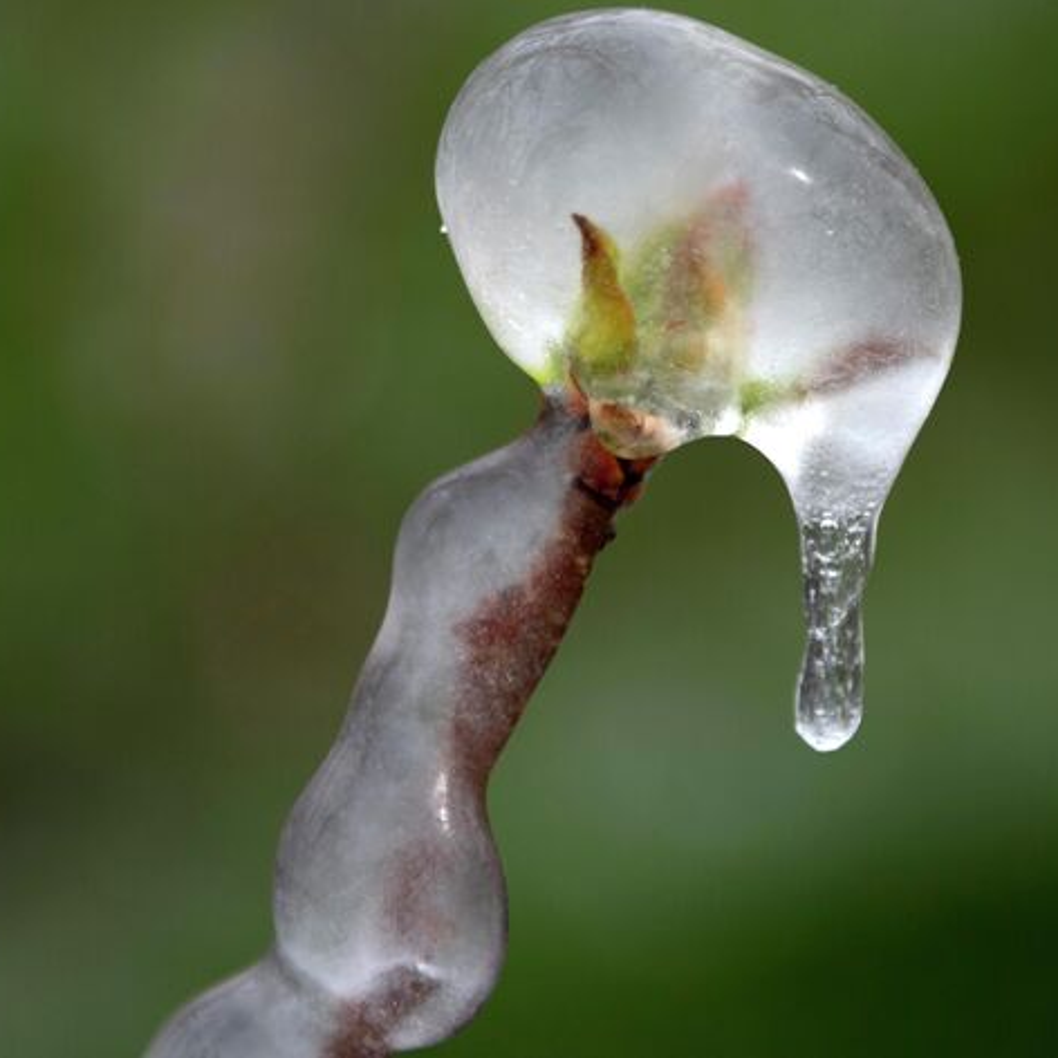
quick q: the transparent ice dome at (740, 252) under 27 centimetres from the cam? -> Yes
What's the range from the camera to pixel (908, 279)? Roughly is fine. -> 15 centimetres
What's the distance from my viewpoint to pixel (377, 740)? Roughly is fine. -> 16 centimetres
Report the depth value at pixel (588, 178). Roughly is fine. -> 15 centimetres
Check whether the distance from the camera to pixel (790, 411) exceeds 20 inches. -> No
